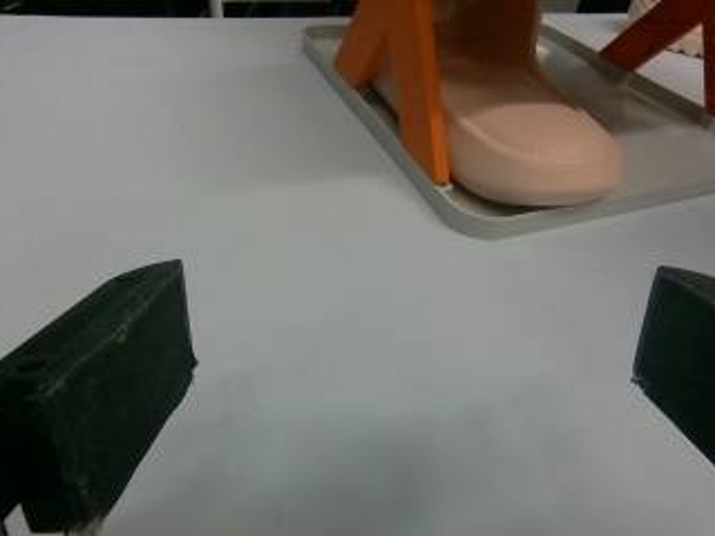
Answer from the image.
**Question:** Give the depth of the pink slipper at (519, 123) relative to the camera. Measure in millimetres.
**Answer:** 225

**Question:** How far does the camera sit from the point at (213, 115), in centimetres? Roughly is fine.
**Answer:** 28

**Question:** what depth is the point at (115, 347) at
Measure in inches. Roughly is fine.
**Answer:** 3

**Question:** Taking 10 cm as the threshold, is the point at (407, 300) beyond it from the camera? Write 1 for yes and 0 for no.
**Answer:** 1

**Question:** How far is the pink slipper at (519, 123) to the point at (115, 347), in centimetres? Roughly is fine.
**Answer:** 21

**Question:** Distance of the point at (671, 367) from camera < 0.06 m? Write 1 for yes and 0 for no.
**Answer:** 0

